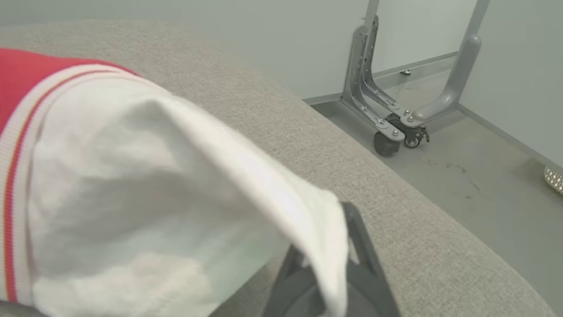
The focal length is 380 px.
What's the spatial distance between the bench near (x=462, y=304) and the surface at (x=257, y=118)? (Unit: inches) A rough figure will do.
Approx. 6 inches.

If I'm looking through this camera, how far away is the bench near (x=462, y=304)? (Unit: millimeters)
Approx. 143 millimeters.

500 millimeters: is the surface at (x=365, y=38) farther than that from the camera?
Yes.

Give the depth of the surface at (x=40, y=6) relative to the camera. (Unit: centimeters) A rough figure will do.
Approx. 58 centimeters.

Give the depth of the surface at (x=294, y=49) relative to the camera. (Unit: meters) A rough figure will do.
Approx. 0.83 meters.

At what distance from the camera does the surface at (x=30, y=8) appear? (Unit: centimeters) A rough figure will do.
Approx. 57 centimeters.

